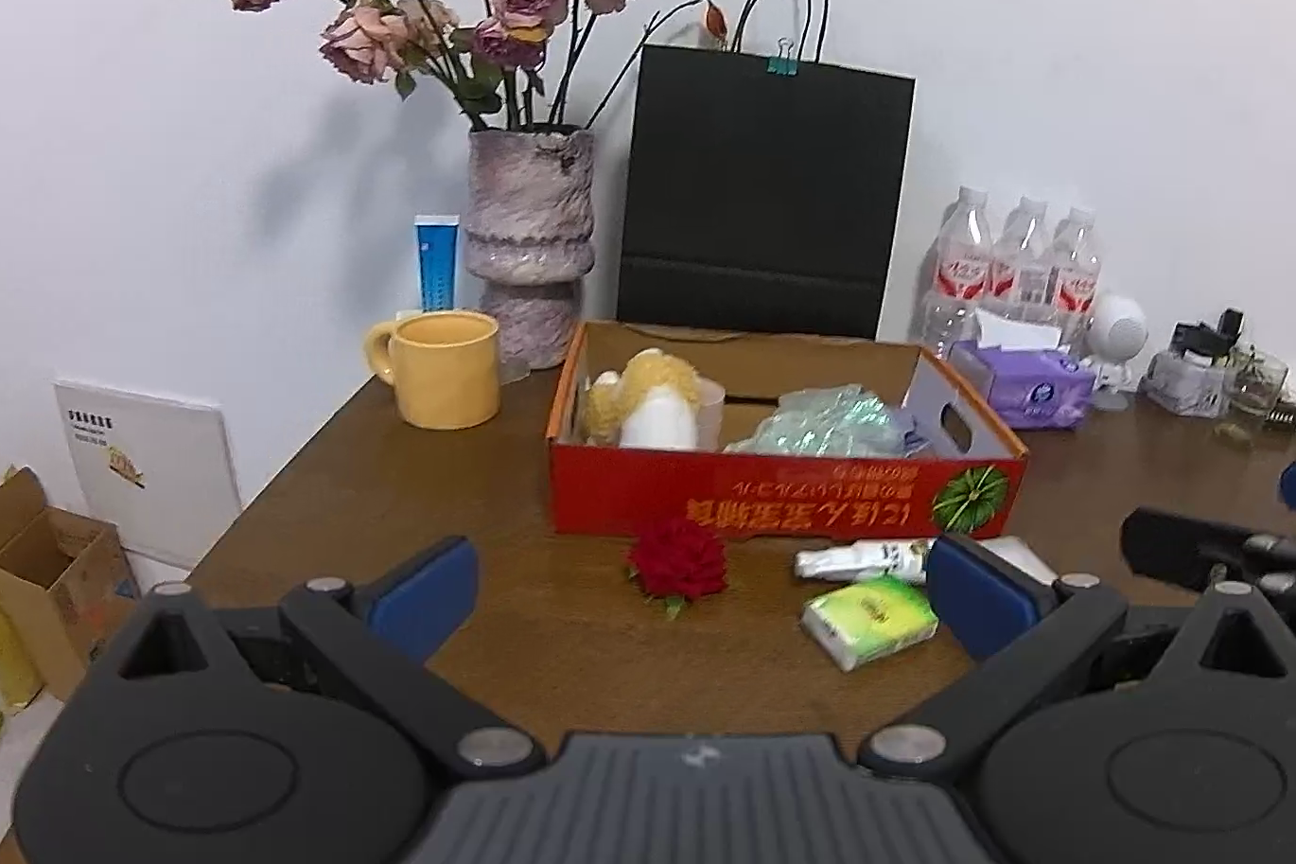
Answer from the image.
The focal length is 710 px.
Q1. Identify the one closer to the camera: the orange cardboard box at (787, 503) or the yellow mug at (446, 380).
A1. The orange cardboard box

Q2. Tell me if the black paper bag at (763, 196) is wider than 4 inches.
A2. Yes

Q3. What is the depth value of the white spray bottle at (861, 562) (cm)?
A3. 41.6 centimeters

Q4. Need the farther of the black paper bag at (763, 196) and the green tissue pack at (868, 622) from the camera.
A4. The black paper bag

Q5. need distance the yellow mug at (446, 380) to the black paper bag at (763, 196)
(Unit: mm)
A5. 323 millimeters

